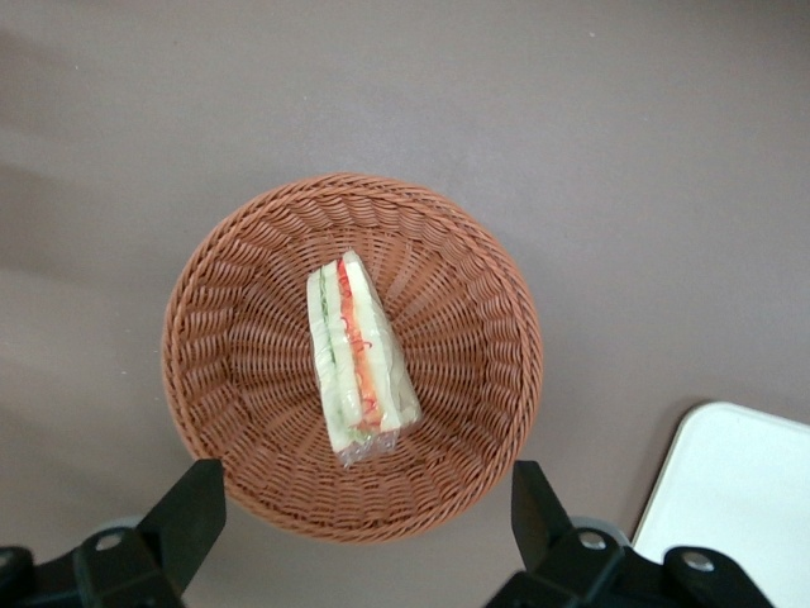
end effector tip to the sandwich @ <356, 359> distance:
17.0 centimeters
